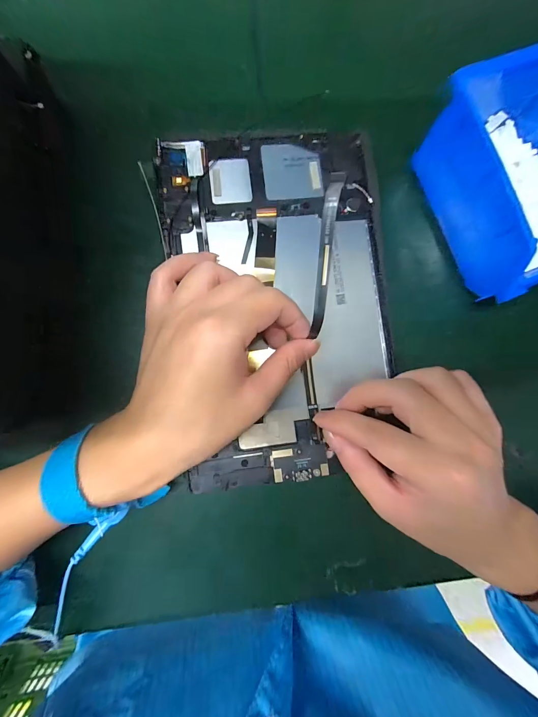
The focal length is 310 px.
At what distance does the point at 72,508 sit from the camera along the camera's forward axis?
6.06 inches

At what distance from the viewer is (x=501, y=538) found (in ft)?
0.584

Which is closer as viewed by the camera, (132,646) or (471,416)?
(471,416)

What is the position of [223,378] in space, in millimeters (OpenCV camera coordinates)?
(-23, 10, 155)

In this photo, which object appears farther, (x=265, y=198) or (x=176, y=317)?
(x=265, y=198)

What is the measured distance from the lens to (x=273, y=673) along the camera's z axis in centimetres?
19.3

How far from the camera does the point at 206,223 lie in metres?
0.214

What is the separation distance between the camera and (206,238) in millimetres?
215

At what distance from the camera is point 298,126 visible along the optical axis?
0.746 feet

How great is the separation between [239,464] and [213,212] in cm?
17.5

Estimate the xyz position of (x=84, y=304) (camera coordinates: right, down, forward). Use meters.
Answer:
(-0.193, -0.057, 0.319)

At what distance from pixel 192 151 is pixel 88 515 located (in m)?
0.238

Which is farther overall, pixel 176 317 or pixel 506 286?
pixel 506 286

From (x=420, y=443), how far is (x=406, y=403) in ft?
0.074

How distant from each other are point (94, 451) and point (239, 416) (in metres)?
0.078

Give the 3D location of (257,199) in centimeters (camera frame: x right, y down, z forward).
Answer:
(-0.8, -11.3, 21.8)

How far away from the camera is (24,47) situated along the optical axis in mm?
208

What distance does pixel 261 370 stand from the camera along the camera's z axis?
0.573ft

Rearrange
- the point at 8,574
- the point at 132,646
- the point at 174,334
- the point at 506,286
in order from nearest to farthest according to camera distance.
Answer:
the point at 174,334
the point at 8,574
the point at 506,286
the point at 132,646

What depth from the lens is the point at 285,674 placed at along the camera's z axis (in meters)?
0.196

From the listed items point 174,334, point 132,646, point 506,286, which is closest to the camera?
point 174,334

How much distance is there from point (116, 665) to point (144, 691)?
4.0cm

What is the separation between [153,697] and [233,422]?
0.196 meters
